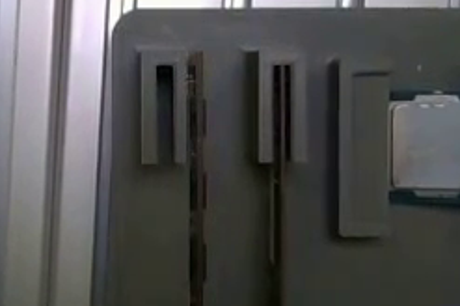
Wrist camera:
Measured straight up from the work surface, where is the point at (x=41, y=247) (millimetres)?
0 mm
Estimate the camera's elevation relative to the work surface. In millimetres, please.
248 mm
